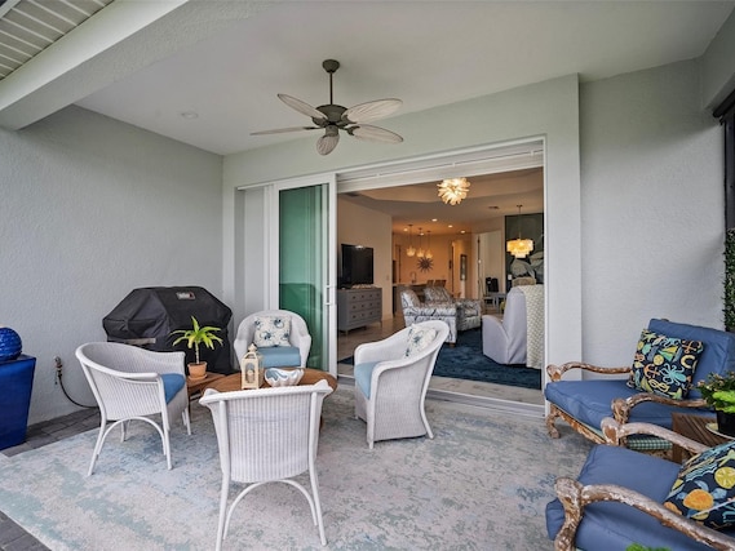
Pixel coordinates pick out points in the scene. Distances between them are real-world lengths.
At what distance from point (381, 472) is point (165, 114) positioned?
3.94 m

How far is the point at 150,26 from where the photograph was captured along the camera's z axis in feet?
6.37

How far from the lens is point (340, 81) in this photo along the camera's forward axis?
3245 mm

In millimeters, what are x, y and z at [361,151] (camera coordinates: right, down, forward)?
(-82, -1382, 4161)

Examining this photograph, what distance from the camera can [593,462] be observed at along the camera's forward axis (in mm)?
1700

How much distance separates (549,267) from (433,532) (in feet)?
7.72

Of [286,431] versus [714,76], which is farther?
[714,76]

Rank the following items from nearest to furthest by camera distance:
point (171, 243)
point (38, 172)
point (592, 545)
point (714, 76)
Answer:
1. point (592, 545)
2. point (714, 76)
3. point (38, 172)
4. point (171, 243)

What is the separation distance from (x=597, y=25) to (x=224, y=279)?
475 centimetres

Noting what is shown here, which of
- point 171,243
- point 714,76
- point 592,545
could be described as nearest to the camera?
point 592,545

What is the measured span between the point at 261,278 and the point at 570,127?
3984mm

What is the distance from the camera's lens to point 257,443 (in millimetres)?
1740

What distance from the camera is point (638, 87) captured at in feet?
10.7

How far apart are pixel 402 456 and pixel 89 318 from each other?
3.35 metres

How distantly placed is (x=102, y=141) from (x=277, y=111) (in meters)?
1.88

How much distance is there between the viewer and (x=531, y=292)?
4886mm

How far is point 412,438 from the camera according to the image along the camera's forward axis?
9.81 ft

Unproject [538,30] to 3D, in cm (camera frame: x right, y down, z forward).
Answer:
(117, -169, 263)

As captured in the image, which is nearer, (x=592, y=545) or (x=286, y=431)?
(x=592, y=545)

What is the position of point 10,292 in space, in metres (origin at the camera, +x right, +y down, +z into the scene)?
(-3.13, 0.15, 3.13)

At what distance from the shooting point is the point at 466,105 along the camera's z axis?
3659 mm

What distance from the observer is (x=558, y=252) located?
3.31m
